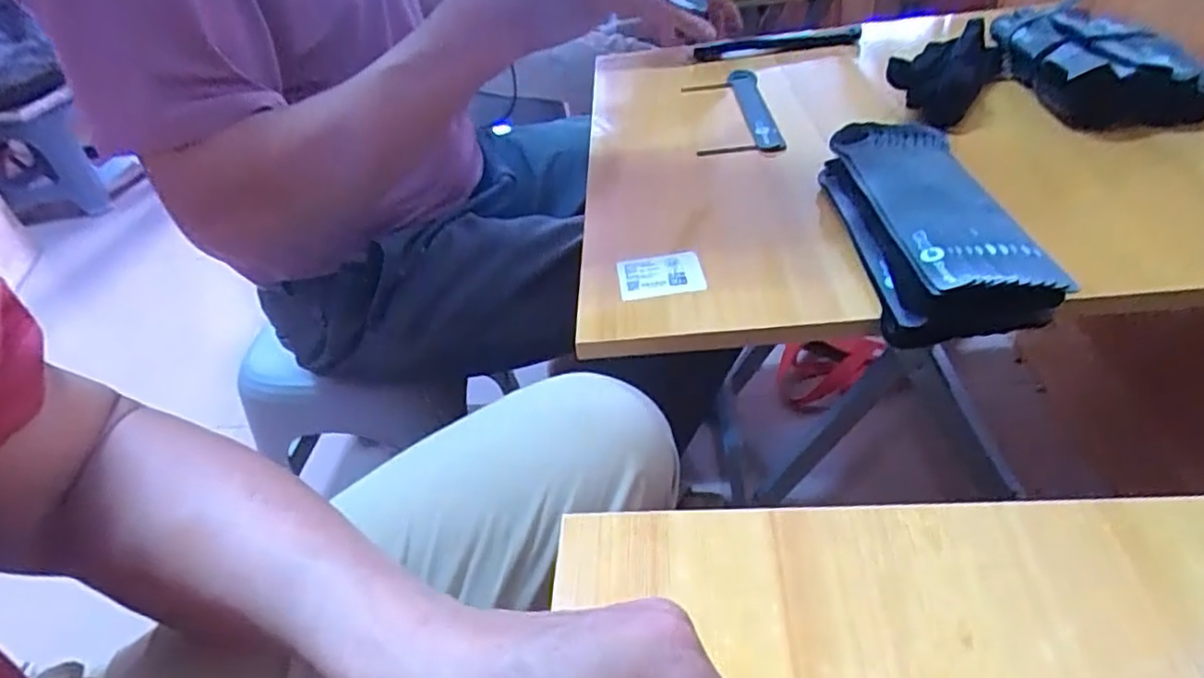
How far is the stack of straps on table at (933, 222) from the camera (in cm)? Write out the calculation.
Edge pixels: (845, 126), (1025, 329)
Actual size ≈ 18.7 cm
Size in the image = √((1025 − 845)² + (329 − 126)²) = 271 px
Focal length ≈ 680 px
Depth = focal length × actual size / size in the image = 680 × 18.7 / 271 = 46.9 cm
